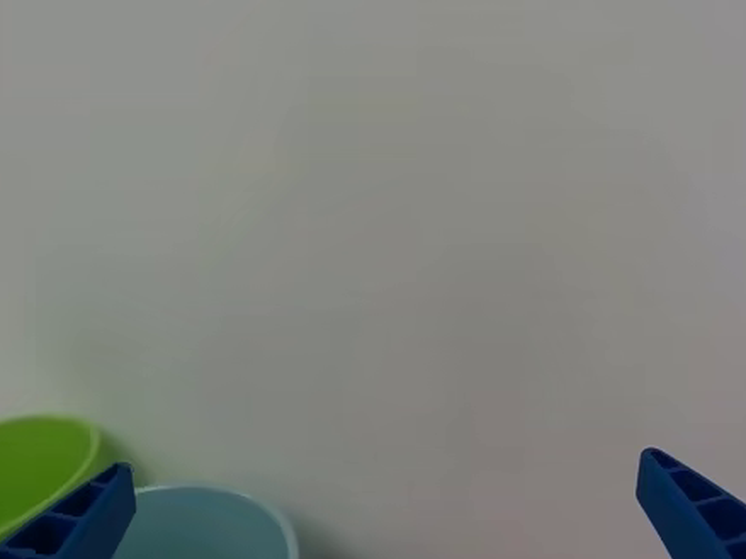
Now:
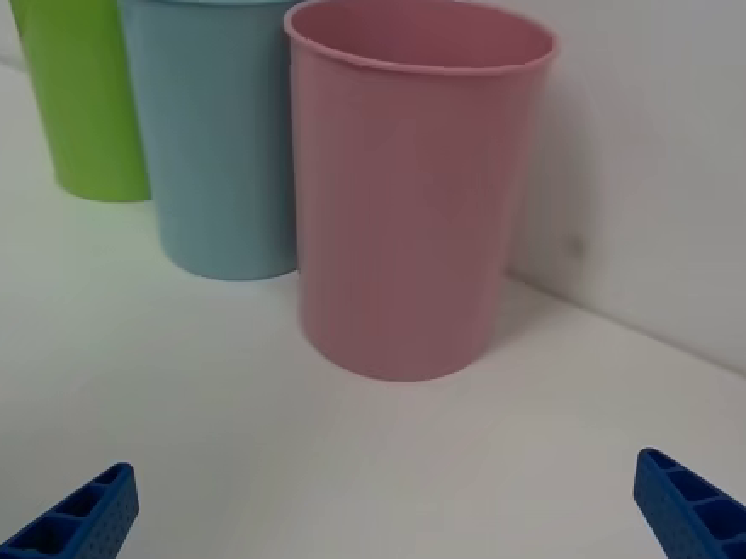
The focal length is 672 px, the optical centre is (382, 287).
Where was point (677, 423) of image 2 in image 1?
out of view
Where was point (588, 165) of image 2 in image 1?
out of view
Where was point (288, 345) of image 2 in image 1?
out of view
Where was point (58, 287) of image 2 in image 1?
out of view
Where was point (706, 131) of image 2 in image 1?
out of view
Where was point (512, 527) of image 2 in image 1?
out of view
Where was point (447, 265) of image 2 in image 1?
out of view
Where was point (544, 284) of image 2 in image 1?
out of view
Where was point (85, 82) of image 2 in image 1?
out of view
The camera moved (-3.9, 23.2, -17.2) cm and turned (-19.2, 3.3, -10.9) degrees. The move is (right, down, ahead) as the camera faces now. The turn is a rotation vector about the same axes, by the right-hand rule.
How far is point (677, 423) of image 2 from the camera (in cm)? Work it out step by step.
Same point in image 1: out of view, so can't triangulate
Depth: about 45.2 cm
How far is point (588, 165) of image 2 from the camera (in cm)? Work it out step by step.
Same point in image 1: out of view, so can't triangulate
Depth: about 49.9 cm
